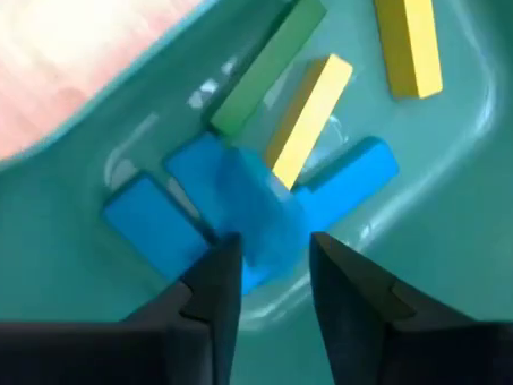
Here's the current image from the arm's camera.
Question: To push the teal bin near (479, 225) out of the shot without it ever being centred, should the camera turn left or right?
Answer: Left.

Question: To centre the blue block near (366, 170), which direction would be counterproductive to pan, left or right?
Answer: Left.

